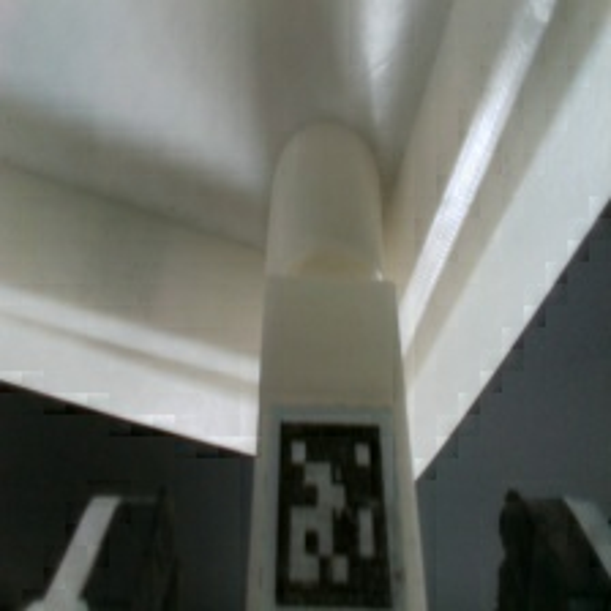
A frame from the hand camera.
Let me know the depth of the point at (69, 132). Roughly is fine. 124 mm
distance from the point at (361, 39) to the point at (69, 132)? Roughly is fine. 84 mm
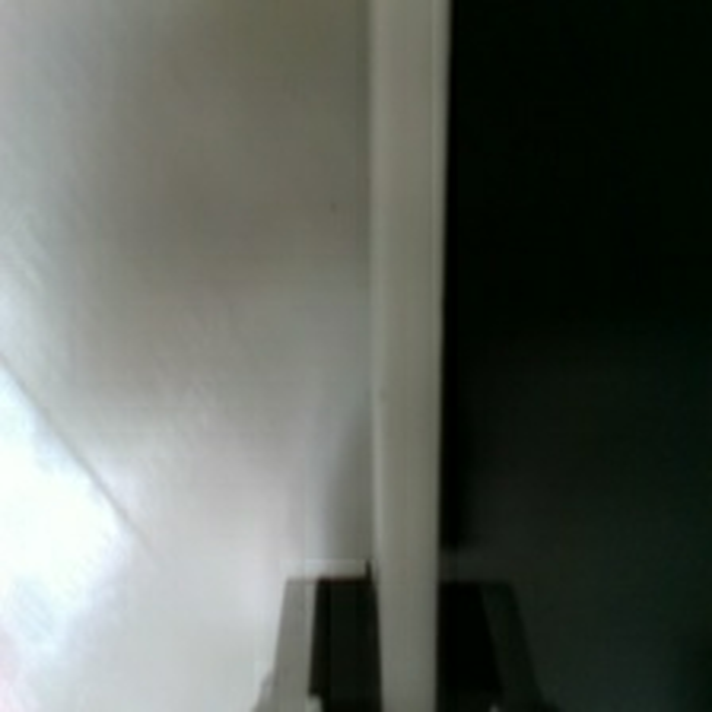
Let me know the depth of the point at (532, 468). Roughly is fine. 99 mm
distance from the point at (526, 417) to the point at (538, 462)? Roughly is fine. 6 mm
